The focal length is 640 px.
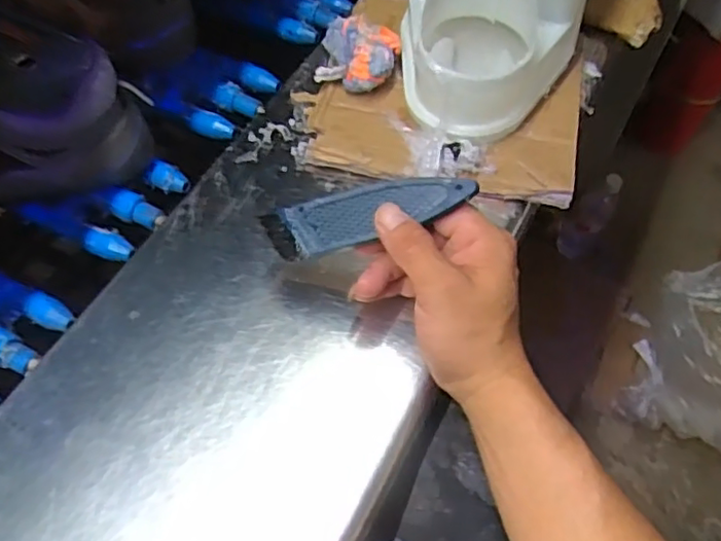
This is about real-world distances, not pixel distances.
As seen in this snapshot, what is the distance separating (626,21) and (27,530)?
1.937 feet

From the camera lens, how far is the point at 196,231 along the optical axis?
45.9 centimetres

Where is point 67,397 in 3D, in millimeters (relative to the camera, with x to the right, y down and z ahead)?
(-183, 79, 399)

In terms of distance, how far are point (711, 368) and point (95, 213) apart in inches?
31.78

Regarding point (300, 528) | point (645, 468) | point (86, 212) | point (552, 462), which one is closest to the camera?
point (552, 462)

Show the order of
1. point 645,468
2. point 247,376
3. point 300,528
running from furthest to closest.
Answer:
point 645,468, point 247,376, point 300,528

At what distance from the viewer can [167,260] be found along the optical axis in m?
0.45

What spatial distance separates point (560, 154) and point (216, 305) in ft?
0.91

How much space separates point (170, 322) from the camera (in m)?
0.42

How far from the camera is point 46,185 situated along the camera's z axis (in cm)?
47.6

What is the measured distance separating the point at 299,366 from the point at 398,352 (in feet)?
0.21

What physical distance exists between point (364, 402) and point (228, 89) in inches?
12.76

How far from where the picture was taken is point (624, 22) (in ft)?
1.84

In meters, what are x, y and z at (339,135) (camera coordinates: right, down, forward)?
(-0.016, -0.105, 0.497)

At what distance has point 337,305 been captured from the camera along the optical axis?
43.3 centimetres

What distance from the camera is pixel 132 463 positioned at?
37.6 centimetres

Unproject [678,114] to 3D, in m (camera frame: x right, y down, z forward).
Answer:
(0.643, -0.315, 1.300)

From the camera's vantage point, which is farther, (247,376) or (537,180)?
(537,180)

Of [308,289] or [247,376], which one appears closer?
[247,376]

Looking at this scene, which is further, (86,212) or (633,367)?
(633,367)

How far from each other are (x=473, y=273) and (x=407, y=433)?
0.364 feet

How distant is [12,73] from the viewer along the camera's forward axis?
0.42 m

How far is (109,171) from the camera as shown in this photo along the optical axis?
492mm
